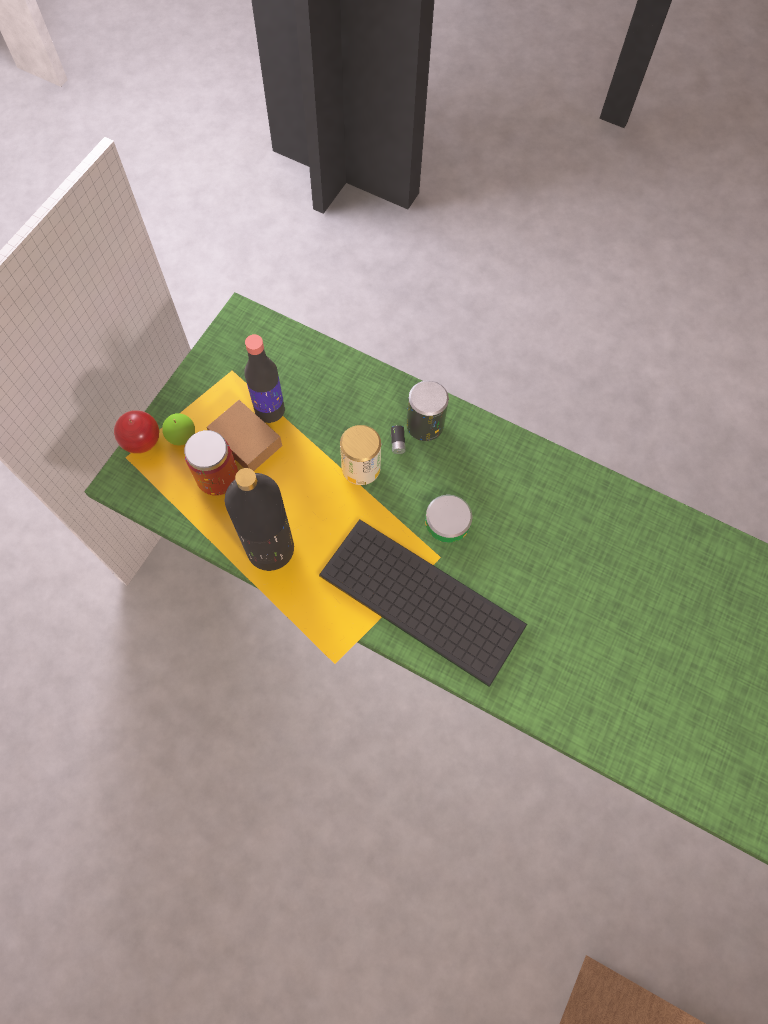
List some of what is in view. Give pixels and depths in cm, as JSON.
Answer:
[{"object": "bottle", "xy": [260, 519], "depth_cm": 120.2}]

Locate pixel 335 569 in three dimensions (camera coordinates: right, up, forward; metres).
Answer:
(-0.087, -0.103, 1.406)

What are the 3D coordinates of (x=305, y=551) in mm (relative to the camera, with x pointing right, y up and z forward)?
(-144, -72, 1435)

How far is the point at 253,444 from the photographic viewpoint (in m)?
1.47

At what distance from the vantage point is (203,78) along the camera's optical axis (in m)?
3.17

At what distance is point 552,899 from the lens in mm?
2060

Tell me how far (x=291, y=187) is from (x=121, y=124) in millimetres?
745

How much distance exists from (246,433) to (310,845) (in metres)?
1.22

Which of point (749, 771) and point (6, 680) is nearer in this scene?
point (749, 771)

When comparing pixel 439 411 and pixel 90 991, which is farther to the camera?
pixel 90 991

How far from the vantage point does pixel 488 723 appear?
2227 millimetres

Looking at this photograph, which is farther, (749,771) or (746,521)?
(746,521)

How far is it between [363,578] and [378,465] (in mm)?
212

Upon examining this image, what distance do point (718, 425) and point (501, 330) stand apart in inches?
31.28

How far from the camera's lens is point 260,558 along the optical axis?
4.452ft

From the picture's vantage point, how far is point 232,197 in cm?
293.5

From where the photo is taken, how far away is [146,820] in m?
2.12

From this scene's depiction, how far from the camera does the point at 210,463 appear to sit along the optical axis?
4.482 feet
